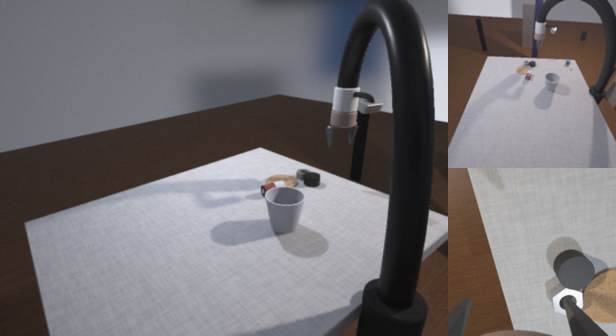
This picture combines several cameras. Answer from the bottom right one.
**Question:** Along the viewing direction, how far away is the coaster at <612, 295>?
**Answer:** 263 mm.

**Question:** From where the camera sits, does the cap at <573, 269> lie nearer than the spot at <560, 334>?
**Answer:** Yes.

**Question:** Distance from camera: which is greater, the spot at <485, 223> or the spot at <471, 188>?
**Answer:** The spot at <471, 188>.

